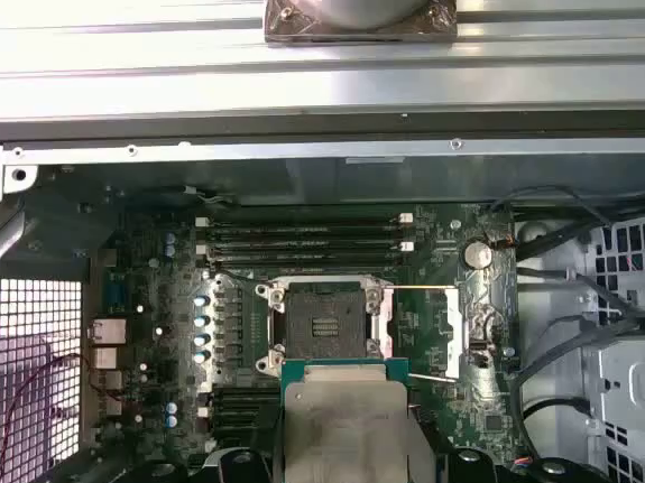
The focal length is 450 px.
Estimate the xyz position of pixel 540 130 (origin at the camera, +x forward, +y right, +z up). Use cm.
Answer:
(18.9, 9.2, 4.7)

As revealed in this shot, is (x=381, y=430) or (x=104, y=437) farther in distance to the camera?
(x=104, y=437)

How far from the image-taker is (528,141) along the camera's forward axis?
0.618ft

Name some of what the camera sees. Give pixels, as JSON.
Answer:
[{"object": "cpu cover", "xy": [453, 334]}]

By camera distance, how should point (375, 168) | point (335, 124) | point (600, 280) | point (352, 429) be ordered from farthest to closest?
point (600, 280)
point (375, 168)
point (335, 124)
point (352, 429)

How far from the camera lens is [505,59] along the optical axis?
19.3 centimetres

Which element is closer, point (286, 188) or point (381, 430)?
point (381, 430)

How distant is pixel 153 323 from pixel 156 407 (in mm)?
61

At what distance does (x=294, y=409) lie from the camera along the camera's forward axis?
154 millimetres

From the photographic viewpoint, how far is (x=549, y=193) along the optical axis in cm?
31.8

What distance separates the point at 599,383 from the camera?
244mm

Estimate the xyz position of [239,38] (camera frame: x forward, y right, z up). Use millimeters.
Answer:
(195, -36, 88)

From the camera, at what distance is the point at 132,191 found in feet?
0.93

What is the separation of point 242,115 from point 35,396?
0.651 ft

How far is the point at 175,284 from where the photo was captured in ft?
1.09

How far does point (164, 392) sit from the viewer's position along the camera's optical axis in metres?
0.32

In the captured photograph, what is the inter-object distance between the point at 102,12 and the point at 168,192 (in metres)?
0.12

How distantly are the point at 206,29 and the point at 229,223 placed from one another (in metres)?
0.16
